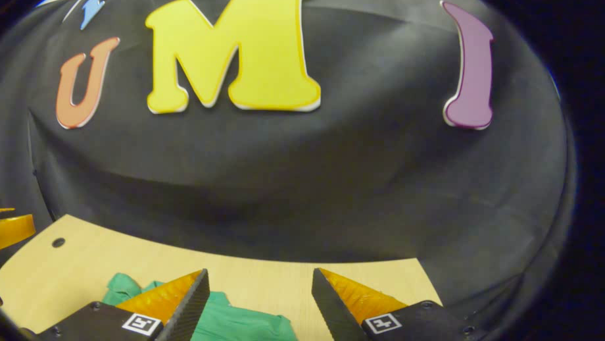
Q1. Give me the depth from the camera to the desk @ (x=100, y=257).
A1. 277 millimetres.

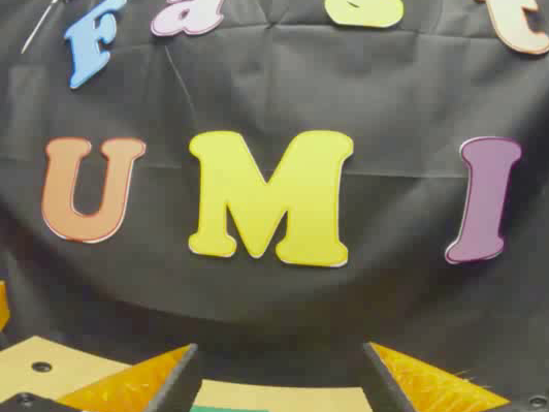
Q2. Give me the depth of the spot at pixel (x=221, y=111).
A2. 732 millimetres.

